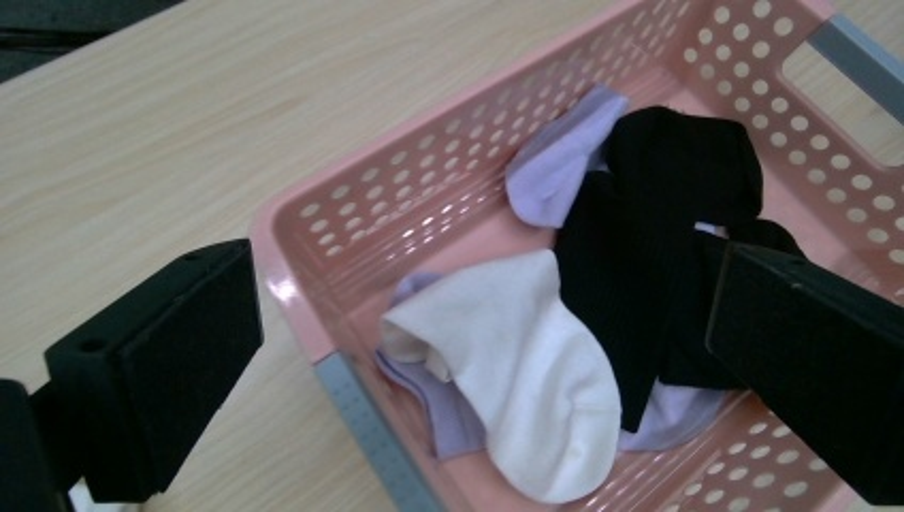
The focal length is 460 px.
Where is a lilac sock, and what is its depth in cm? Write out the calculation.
Location: (546, 167)
Edges: (533, 137), (587, 166)
Apparent span = sqrt((587 - 533)^2 + (166 - 137)^2) = 61 px
Real span ≈ 3.6 cm
Depth = focal length * real span / apparent span = 460 * 3.6 / 61 = 27.1 cm
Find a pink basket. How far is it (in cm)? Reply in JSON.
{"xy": [404, 212], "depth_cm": 25.5}
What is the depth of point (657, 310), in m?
0.234
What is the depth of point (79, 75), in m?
0.295
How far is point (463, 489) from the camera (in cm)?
22.8
